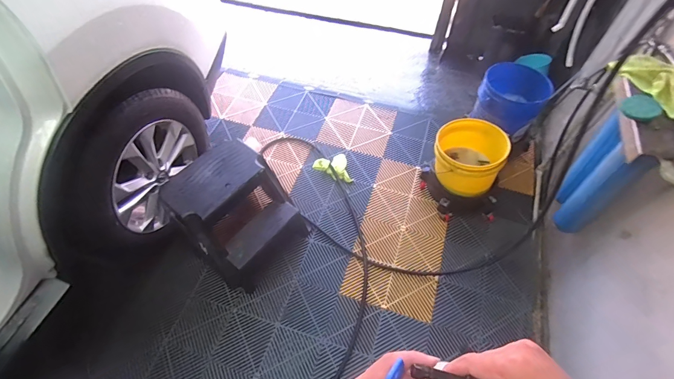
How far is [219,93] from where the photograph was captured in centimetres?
224.5

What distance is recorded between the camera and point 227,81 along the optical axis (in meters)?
2.288

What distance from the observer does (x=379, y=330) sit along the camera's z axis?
4.663 feet

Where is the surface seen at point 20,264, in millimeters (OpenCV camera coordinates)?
(-929, 219, 1034)

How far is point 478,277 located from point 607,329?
0.492 meters

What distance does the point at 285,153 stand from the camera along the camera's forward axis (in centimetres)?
195.0

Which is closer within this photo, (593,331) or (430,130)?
(593,331)

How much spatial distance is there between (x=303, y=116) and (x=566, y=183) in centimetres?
141.0

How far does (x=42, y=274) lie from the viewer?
3.589 ft

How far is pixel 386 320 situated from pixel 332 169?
2.604 feet

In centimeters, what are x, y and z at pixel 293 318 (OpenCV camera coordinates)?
(-18.2, 53.8, 146.1)

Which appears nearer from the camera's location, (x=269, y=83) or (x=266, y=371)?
(x=266, y=371)

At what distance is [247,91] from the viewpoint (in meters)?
2.232

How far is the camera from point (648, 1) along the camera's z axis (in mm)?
1252

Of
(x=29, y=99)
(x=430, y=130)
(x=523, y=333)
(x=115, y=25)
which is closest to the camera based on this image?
(x=29, y=99)

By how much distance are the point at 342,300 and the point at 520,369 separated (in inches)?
48.30

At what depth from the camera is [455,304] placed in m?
1.471

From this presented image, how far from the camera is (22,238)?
999 millimetres

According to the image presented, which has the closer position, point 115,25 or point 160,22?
point 115,25

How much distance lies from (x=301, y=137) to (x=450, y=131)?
83.2 centimetres

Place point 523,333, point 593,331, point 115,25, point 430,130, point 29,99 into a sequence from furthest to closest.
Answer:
point 430,130 → point 523,333 → point 593,331 → point 115,25 → point 29,99

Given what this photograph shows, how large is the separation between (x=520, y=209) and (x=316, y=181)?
0.998 metres

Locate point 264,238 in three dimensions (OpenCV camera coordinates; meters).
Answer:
(-0.297, 0.199, 1.438)
